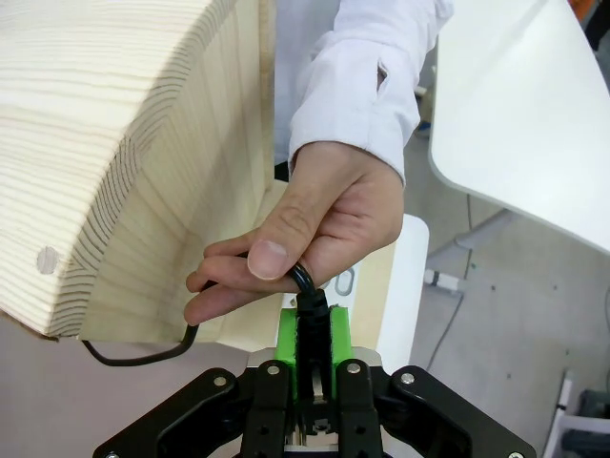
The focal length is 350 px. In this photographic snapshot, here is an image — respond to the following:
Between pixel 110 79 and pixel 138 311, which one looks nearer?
pixel 110 79

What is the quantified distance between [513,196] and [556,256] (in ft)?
4.421

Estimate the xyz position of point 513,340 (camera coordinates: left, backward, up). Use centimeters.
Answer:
(-92.9, -130.5, -46.3)

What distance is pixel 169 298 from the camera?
17.4 cm

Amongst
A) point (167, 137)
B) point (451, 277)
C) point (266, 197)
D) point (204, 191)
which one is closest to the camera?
point (167, 137)

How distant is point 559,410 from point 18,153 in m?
1.918

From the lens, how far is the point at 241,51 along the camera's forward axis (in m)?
0.166

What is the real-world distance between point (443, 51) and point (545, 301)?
136.8cm

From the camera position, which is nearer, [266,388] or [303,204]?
[266,388]

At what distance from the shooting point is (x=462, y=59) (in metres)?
0.592

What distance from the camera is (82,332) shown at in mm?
91

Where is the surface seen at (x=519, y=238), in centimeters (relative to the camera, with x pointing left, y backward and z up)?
(-104.2, -145.9, -0.7)

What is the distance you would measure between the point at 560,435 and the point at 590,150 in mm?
1433

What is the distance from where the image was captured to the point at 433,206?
148.2 centimetres

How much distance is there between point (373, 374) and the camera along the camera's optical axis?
11.0cm

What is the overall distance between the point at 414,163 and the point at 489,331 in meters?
0.836

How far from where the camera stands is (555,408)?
1.213 meters

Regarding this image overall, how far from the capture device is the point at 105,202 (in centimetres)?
9.1

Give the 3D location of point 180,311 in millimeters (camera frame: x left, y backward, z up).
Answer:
(76, -199, -46)

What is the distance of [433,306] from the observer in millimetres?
1326

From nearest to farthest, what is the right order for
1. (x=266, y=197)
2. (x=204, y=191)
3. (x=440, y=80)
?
(x=204, y=191) < (x=266, y=197) < (x=440, y=80)

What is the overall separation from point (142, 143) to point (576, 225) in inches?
27.23

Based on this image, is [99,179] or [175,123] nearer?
[99,179]
